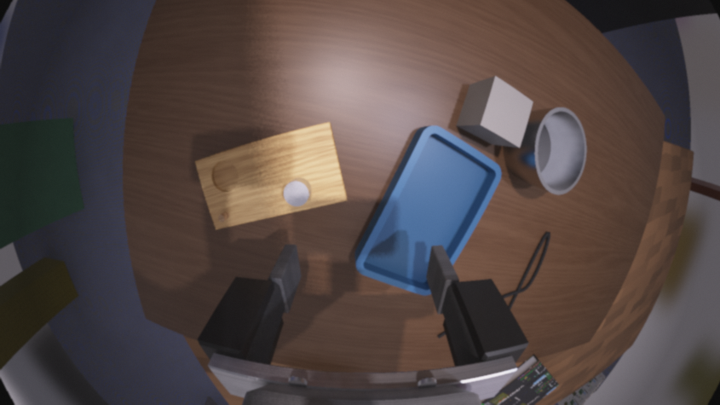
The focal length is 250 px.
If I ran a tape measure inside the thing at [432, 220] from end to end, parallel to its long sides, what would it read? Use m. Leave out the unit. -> 0.090
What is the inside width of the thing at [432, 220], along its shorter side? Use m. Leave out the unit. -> 0.052
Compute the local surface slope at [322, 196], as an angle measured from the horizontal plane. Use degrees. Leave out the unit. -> 0
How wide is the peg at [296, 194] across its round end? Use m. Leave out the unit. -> 0.013
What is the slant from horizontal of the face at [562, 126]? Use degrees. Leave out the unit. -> 86
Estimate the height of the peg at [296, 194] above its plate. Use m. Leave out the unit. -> 0.012
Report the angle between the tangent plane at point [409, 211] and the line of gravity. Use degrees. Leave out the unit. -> 90
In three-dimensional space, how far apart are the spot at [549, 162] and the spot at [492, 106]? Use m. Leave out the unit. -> 0.086
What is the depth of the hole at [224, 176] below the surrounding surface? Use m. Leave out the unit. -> 0.003
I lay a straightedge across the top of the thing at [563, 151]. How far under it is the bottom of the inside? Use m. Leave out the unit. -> 0.033
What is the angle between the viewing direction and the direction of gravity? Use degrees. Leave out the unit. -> 16
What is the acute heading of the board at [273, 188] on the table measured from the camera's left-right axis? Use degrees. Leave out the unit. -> 12
